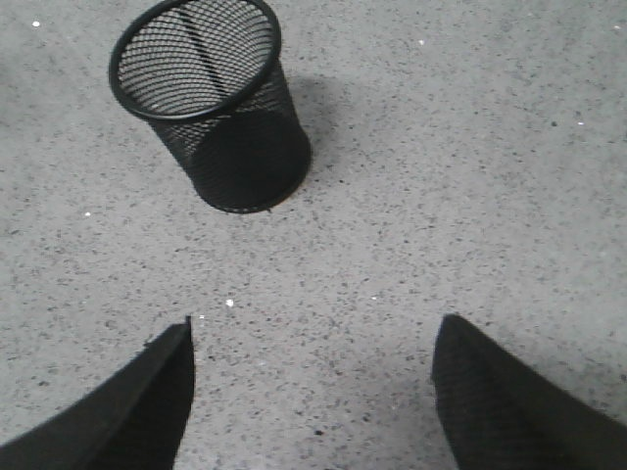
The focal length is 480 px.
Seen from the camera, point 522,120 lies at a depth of 30.0 cm.
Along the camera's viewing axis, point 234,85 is 30.6 cm out.
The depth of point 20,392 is 27.0 cm.
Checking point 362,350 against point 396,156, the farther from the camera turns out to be point 396,156.
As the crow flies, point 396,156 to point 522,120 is 8.0 cm.
